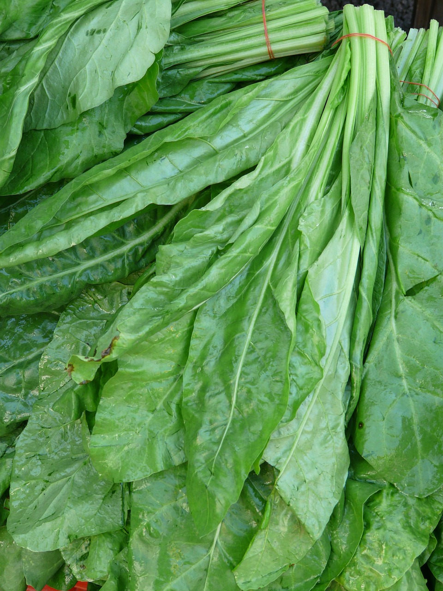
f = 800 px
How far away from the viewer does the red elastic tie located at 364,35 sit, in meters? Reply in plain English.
The depth of the red elastic tie located at 364,35 is 0.733 m.
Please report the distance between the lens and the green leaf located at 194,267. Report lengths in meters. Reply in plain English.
The depth of the green leaf located at 194,267 is 0.662 m.
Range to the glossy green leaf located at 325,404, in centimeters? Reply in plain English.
The distance between the lens and the glossy green leaf located at 325,404 is 67.4 cm.
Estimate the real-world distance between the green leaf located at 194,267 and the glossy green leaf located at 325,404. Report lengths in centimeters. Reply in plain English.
The distance from the green leaf located at 194,267 to the glossy green leaf located at 325,404 is 16.0 cm.
